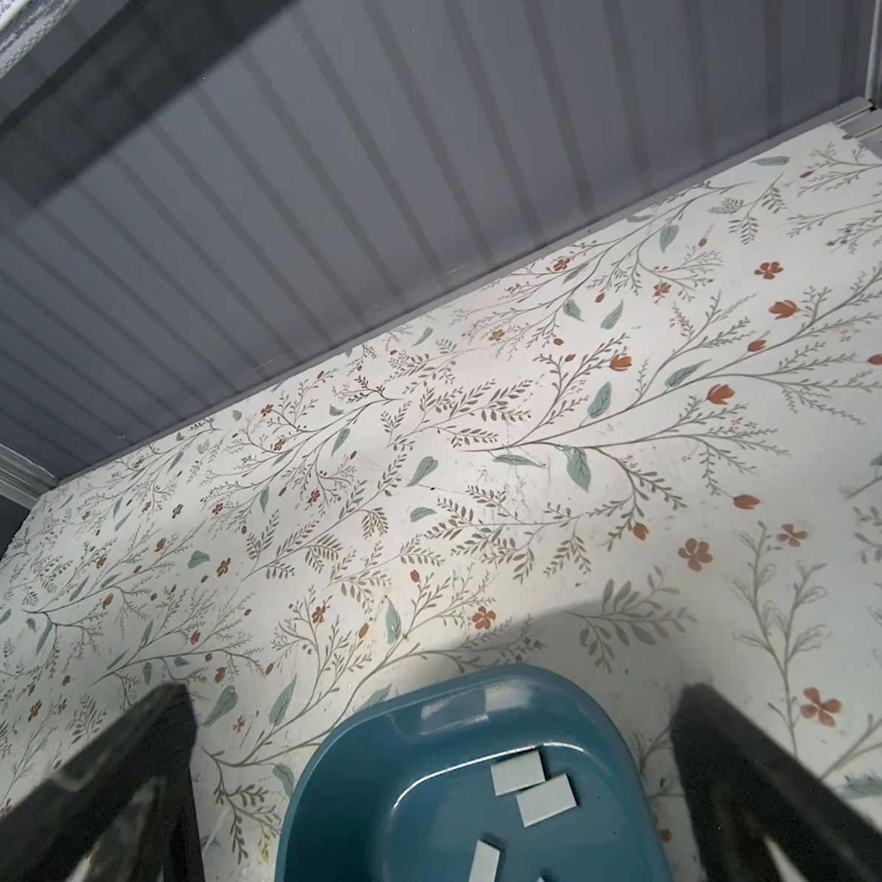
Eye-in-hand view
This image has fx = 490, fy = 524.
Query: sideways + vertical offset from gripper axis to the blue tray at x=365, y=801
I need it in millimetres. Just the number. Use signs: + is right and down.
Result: -34, 190
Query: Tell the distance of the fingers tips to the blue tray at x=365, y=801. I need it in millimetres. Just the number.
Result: 212
